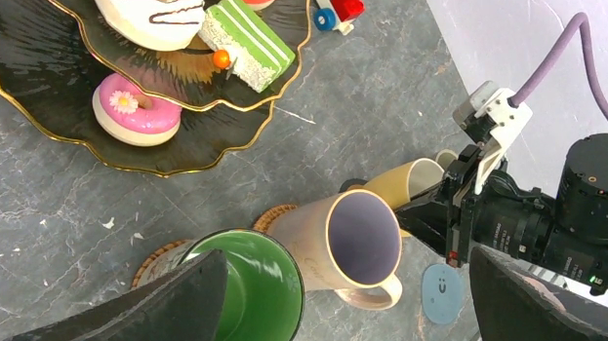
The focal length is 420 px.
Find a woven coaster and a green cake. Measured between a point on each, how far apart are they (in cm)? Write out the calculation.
Woven coaster: pixel (265, 220), depth ≈ 44.4 cm
Green cake: pixel (236, 31), depth ≈ 30.3 cm
Offset in the image plane ≈ 14.3 cm
Depth offset = 44.4 - 30.3 = 14.1 cm
Total distance = √(offset in the image plane² + depth offset²) = √(14.3² + 14.1²) = 20.1 cm
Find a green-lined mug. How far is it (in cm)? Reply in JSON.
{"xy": [263, 309], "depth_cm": 34.2}
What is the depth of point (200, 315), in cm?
12.2
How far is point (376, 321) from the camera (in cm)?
51.1
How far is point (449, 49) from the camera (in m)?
0.733
